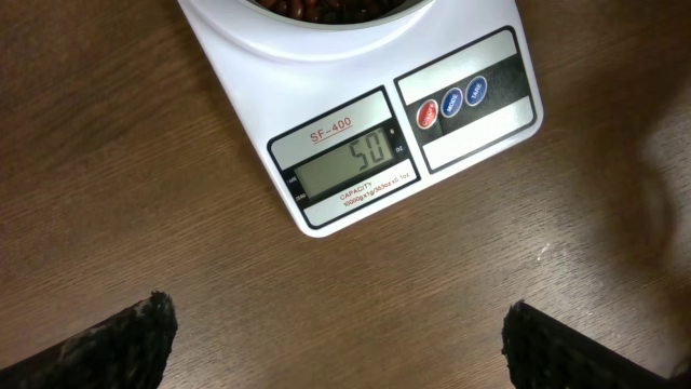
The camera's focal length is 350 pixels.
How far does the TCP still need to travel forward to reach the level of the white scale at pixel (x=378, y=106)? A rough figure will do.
About 0.11 m, forward only.
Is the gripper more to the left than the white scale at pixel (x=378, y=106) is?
yes
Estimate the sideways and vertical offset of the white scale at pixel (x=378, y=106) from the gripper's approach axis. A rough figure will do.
It's 0.02 m right and 0.03 m up in the gripper's frame.
